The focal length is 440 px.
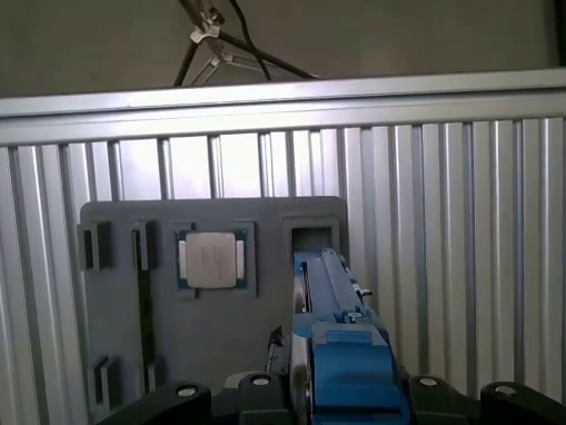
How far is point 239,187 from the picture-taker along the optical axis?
0.347 m

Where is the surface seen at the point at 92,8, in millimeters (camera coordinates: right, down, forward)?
(-478, -514, 1117)

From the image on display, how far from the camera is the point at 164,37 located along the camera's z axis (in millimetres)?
1114

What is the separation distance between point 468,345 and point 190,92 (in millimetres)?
300

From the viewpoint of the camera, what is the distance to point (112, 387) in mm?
336

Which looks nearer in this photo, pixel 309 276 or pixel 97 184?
pixel 309 276

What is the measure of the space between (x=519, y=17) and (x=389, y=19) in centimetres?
33.5

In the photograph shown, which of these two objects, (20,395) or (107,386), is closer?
(107,386)

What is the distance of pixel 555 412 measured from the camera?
0.099 m

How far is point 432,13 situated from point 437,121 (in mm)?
910

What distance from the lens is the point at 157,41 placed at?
1.115 meters

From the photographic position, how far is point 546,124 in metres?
0.342

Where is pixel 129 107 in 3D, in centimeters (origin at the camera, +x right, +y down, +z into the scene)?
(-11.9, -8.2, 34.6)

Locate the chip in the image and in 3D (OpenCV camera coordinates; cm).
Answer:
[212, 259], at (-5.2, 3.5, 33.1)

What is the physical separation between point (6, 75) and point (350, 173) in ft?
3.733

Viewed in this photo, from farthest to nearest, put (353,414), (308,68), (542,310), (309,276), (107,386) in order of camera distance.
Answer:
(308,68), (542,310), (107,386), (309,276), (353,414)

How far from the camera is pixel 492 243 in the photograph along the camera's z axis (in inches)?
13.69

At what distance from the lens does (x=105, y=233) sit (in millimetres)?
334
